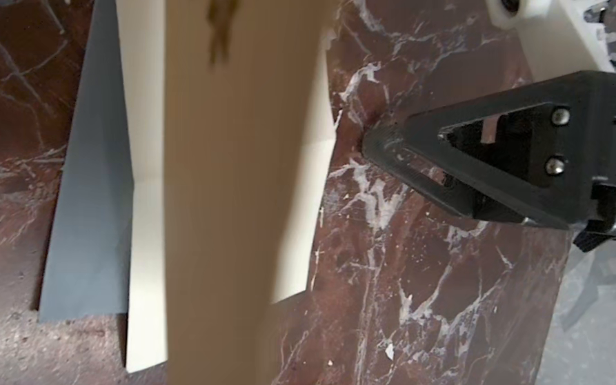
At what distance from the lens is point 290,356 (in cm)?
31.3

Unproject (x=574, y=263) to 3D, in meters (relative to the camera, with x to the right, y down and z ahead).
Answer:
(0.363, 0.091, 0.799)

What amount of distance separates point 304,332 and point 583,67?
0.695ft

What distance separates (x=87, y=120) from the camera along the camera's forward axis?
0.567 ft

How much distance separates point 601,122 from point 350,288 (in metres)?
0.171

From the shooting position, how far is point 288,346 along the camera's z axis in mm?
310

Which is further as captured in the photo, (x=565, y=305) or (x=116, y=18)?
(x=565, y=305)

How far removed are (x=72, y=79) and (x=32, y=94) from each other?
17 mm

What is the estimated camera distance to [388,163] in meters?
0.321

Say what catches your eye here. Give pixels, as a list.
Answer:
- tan sheet [249, 172]

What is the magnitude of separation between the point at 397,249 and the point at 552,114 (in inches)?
6.36

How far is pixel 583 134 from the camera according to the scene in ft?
0.798

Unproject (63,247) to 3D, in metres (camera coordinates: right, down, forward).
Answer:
(-0.101, 0.022, 0.177)

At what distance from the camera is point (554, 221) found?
0.800 ft

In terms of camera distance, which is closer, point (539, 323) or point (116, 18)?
point (116, 18)

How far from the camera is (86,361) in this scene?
7.77 inches

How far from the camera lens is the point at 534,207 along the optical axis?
242 mm
